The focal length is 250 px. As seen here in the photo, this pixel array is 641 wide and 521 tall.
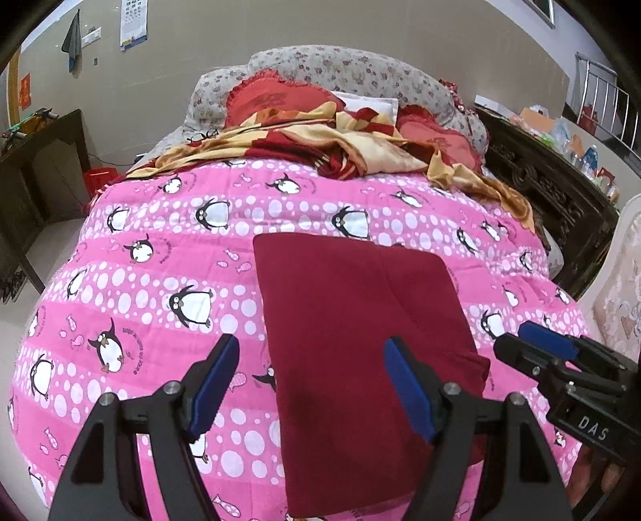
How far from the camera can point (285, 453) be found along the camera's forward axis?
13.5 centimetres

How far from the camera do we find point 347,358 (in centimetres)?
17.4

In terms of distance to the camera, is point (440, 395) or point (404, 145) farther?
point (404, 145)

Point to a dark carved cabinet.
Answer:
[553, 188]

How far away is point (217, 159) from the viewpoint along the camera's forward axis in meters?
0.376

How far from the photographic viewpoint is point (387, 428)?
5.43 inches

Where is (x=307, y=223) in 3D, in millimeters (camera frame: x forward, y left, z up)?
(328, 3, 68)

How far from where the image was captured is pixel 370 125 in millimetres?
519

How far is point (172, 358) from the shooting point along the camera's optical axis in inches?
8.13

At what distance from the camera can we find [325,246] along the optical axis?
0.245m

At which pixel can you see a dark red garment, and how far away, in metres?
[361,333], 0.189 metres

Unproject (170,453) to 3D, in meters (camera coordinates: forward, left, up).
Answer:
(0.043, 0.036, -0.047)

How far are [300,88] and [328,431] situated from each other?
843 millimetres

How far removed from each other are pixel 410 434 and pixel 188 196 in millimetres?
393

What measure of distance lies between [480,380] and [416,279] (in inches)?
4.67

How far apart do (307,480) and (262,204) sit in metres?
0.318

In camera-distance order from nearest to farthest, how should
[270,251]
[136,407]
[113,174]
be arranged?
[136,407]
[270,251]
[113,174]

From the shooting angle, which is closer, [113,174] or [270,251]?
[270,251]

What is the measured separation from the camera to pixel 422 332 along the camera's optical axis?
0.640 feet

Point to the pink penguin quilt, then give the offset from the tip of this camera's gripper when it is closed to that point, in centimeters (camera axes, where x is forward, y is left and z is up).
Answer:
(160, 281), offset (12.3, 17.6, 2.6)
